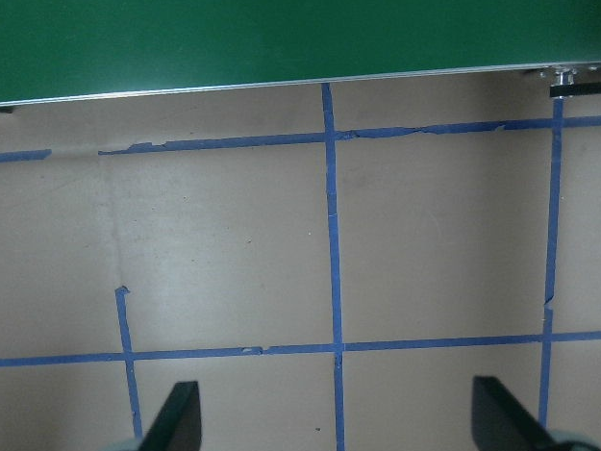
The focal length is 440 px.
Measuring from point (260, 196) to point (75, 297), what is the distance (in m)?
0.245

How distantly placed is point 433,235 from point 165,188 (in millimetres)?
297

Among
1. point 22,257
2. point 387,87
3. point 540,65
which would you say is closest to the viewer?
point 540,65

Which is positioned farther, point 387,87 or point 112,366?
point 112,366

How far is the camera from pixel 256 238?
19.45 inches

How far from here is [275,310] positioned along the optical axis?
0.509 metres

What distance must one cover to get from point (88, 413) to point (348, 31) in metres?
0.520

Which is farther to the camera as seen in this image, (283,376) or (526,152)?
(283,376)

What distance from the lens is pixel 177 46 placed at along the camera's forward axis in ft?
1.284

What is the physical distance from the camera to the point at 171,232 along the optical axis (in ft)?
1.625

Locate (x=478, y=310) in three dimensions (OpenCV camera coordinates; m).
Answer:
(0.202, 0.096, 0.503)

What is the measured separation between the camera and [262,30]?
388 millimetres

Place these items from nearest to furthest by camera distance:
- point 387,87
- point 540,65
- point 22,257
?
point 540,65, point 387,87, point 22,257

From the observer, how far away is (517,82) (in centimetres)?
45.8

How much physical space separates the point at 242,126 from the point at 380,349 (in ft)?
0.969

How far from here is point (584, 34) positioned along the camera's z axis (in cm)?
38.3

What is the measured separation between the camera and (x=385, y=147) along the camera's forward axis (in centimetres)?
47.3

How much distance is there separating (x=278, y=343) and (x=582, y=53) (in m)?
0.417

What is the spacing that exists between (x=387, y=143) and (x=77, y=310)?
0.398 m

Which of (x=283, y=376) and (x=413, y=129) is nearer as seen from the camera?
(x=413, y=129)

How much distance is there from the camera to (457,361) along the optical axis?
0.514m

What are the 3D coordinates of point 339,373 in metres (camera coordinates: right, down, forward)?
(0.046, 0.174, 0.521)

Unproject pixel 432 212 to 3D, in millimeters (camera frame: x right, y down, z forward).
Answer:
(143, -15, 484)
